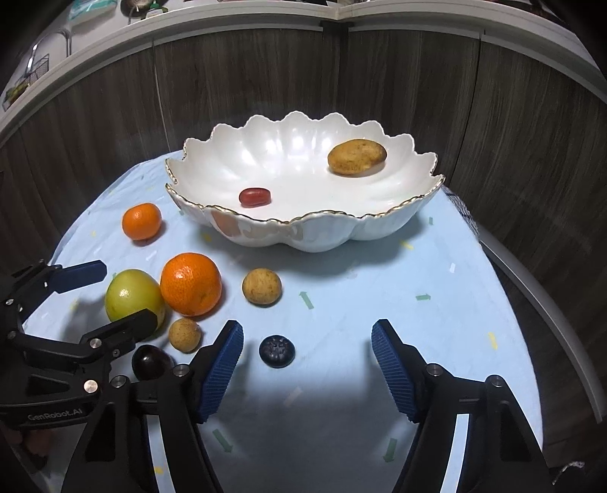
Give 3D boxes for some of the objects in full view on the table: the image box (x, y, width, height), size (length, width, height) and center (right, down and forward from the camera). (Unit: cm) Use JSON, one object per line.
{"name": "orange", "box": [160, 253, 62, 63], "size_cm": [4.1, 3.0, 4.0], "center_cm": [-7.5, 3.0, 14.7]}

